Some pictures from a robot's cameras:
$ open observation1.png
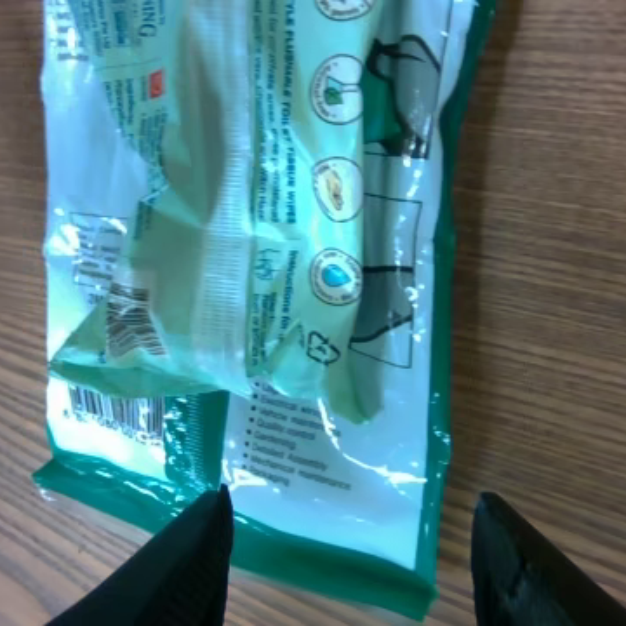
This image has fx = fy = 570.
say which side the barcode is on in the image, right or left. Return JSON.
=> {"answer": "left"}
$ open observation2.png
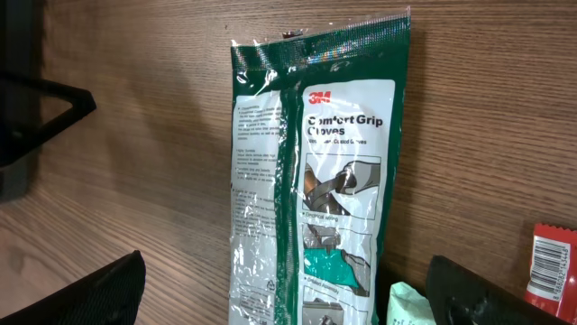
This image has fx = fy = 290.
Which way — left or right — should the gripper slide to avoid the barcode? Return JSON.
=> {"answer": "left"}
